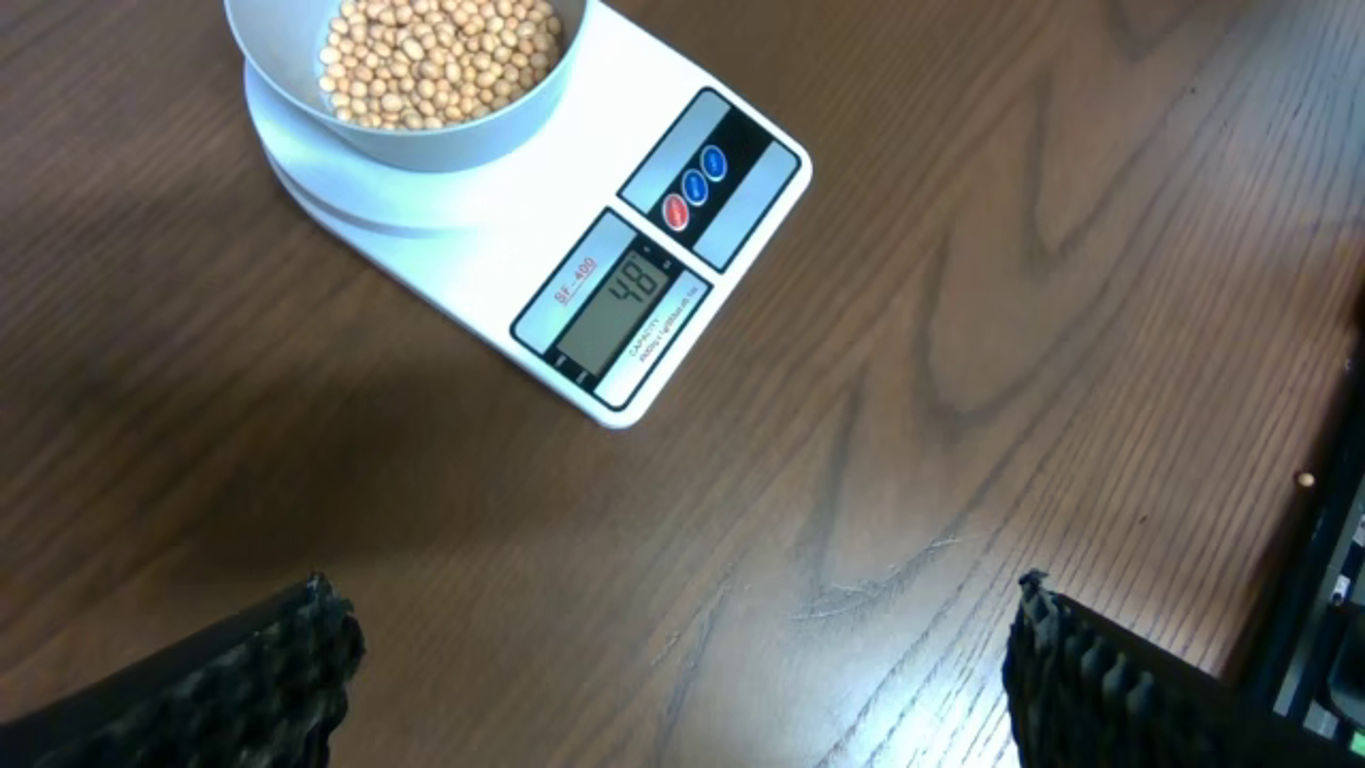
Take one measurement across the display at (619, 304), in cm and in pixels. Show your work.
Real span ≈ 5.1 cm
Edges: (577, 361), (651, 262)
Span in the image = √((651 - 577)² + (361 - 262)²) = 124 px
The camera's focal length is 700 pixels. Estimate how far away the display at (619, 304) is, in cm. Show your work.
Distance = focal length · real span / span in the image = 700 · 5.1 / 124 = 28.8 cm
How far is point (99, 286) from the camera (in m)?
0.275
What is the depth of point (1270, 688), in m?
0.282
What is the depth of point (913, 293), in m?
0.317
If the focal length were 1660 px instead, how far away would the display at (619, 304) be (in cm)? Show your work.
Distance = focal length · real span / span in the image = 1660 · 5.1 / 124 = 68.3 cm
